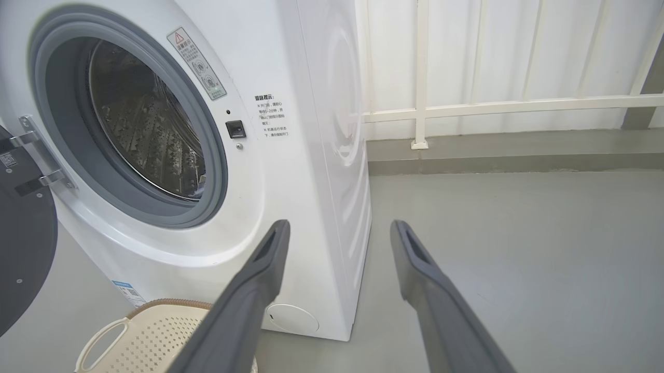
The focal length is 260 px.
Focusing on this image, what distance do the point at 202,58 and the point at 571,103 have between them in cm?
118.3

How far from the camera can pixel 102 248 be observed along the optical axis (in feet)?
1.662

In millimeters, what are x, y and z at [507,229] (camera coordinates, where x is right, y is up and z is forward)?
(496, -127, 716)

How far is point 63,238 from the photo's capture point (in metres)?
0.966

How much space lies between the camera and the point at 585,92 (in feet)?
2.838

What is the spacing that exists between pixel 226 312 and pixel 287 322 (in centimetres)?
48.1

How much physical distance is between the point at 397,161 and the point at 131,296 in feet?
3.100

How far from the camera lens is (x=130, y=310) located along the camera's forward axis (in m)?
0.660

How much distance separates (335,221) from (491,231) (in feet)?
1.822

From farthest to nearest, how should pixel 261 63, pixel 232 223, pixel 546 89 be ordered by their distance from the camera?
1. pixel 546 89
2. pixel 232 223
3. pixel 261 63

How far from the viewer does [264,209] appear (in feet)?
1.135

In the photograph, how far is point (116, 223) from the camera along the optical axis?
1.534 ft

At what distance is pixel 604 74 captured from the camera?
0.825m

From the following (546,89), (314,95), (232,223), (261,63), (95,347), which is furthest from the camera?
(546,89)

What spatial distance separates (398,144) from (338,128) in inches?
31.86

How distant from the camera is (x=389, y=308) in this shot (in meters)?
0.553

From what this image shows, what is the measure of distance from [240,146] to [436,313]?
29.8cm

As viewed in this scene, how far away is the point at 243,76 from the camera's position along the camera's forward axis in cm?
25.6

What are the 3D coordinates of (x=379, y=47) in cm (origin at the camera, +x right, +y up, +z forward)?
(18.1, 51.2, 95.4)

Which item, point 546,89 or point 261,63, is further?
point 546,89

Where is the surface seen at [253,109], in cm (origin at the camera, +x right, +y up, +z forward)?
(-8.2, 8.0, 27.2)

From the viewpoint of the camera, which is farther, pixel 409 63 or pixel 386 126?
pixel 386 126

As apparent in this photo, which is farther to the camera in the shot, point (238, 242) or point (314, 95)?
point (238, 242)
